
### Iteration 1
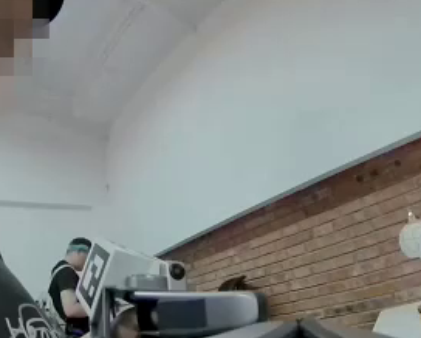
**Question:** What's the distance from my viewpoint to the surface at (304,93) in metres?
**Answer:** 1.09m

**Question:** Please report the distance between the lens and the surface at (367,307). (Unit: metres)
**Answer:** 0.78m


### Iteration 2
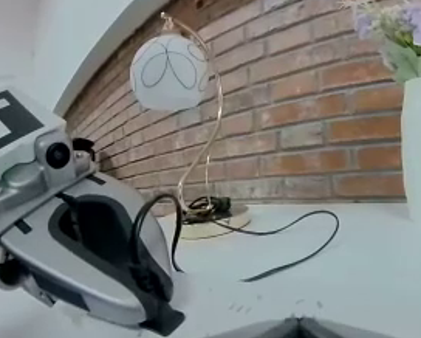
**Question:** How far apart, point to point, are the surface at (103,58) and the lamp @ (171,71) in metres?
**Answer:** 0.94m

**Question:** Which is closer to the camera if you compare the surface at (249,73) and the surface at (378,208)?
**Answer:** The surface at (378,208)

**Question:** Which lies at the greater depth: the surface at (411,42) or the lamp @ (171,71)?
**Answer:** The lamp @ (171,71)

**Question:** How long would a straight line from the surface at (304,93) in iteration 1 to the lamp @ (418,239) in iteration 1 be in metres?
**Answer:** 0.86m

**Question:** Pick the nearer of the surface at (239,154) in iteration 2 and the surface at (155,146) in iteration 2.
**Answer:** The surface at (239,154) in iteration 2

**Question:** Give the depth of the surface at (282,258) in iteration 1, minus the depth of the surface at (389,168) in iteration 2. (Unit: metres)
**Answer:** 0.81m

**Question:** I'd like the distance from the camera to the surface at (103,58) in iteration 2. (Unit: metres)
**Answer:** 1.11m

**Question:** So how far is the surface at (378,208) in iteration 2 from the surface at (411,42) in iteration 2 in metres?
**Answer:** 0.29m

